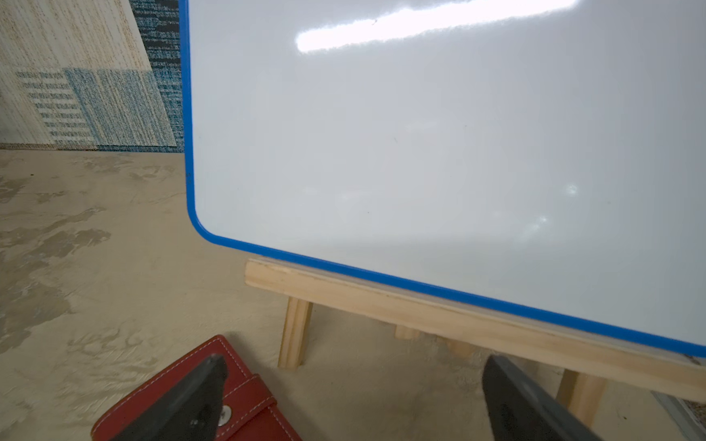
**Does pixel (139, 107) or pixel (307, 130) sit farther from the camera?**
Pixel (139, 107)

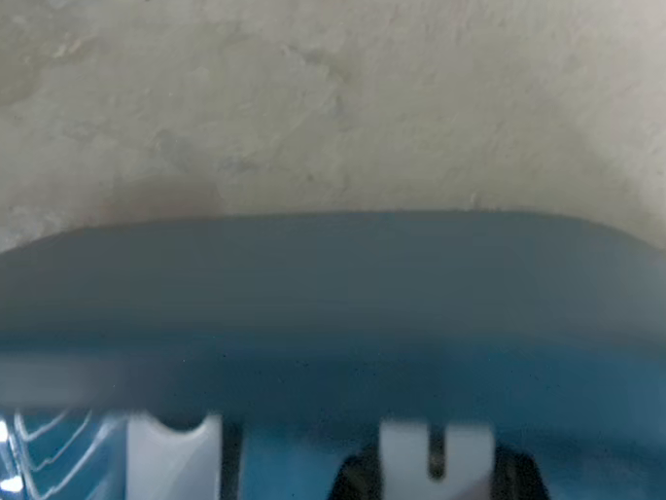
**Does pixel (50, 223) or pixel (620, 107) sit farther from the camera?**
Pixel (50, 223)

